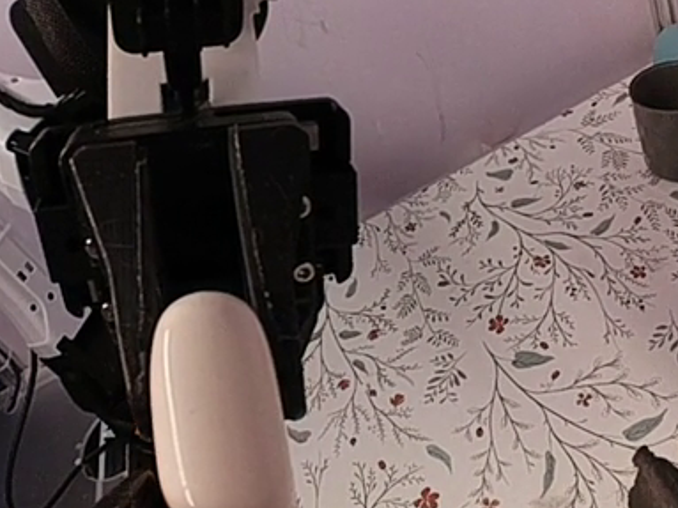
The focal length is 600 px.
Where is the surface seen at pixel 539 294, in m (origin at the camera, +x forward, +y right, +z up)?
(0.493, 0.169, -0.036)

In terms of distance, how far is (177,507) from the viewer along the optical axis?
90 mm

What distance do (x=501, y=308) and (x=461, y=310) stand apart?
0.037 metres

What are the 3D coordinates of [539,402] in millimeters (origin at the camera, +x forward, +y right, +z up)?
(420, 145, -112)

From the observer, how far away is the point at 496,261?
1.792 feet

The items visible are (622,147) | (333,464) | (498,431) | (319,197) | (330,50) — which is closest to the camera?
(319,197)

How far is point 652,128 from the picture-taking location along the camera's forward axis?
0.481 m

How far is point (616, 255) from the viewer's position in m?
0.482

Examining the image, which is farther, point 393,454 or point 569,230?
point 569,230

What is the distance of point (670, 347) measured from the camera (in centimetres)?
39.7

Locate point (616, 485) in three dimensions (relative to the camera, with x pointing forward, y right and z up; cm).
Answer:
(34.6, 17.6, -15.5)

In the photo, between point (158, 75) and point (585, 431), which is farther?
point (585, 431)

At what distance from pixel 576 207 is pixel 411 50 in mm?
268

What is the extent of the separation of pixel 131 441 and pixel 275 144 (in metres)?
0.495

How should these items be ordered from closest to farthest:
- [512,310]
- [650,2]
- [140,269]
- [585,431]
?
[140,269], [585,431], [512,310], [650,2]

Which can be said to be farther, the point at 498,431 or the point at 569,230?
the point at 569,230

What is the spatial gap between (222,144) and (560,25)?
0.658m

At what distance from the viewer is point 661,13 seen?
69.4cm

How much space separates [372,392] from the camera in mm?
500

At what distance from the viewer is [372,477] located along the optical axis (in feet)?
1.438

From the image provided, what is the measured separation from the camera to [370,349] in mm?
538

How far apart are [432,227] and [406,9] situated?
248mm

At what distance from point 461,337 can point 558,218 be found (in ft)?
0.511
